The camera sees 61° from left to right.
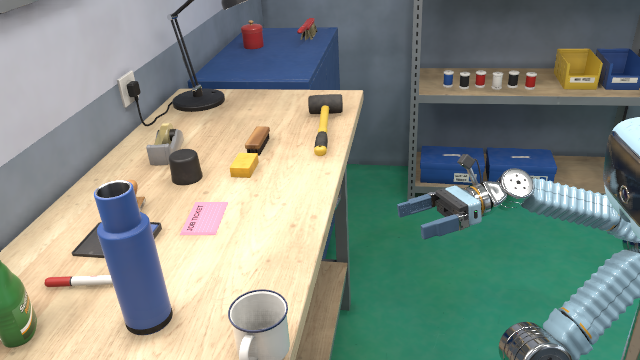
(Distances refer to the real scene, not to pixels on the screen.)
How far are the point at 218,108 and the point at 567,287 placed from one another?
5.183 feet

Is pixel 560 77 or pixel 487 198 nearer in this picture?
pixel 487 198

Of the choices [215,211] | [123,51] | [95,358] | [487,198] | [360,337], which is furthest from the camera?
[360,337]

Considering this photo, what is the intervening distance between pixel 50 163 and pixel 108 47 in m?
0.391

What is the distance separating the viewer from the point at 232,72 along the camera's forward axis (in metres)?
2.029

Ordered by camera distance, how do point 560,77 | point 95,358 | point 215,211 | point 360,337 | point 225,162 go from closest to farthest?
1. point 95,358
2. point 215,211
3. point 225,162
4. point 360,337
5. point 560,77

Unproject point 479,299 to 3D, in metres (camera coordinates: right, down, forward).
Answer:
(0.645, 0.483, 2.191)

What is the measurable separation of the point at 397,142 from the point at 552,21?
1010 mm

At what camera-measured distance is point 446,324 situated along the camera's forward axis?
6.828 ft

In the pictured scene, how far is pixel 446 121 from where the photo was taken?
3.019 metres

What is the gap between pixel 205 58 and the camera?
2.138 m

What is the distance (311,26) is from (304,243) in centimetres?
157.2

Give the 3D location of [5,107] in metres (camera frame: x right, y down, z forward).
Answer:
(-0.643, -0.148, 1.107)

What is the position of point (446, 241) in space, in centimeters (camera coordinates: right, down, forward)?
(59.3, 28.8, 253.9)

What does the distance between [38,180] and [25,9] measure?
36.9 centimetres

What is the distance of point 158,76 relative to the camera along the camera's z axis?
175.5 centimetres

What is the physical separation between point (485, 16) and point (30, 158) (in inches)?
88.52

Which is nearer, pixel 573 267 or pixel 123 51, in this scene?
pixel 123 51

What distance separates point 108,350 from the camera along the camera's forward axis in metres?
0.852

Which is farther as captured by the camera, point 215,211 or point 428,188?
point 428,188

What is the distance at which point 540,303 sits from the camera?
84.75 inches

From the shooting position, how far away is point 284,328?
2.617 feet

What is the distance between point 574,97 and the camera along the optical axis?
2.438 m
